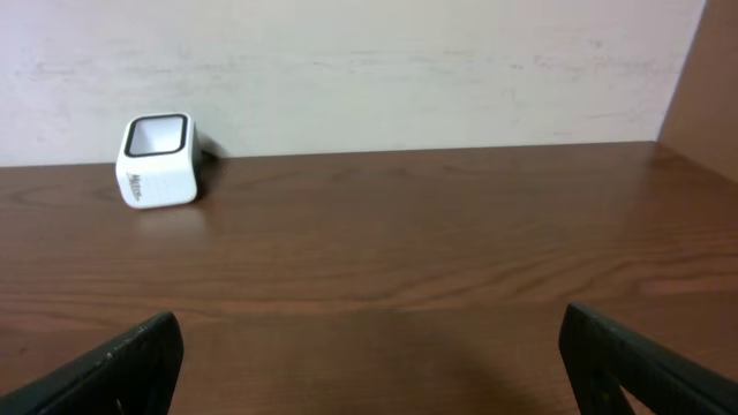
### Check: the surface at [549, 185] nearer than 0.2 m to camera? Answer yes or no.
No

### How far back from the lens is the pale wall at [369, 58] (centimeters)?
54.4 cm

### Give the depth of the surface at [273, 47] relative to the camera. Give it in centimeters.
53.0 cm

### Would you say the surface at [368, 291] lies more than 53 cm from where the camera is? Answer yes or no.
No

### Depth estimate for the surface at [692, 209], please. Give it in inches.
17.6 in

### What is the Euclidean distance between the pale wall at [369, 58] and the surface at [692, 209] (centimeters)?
45.6 cm

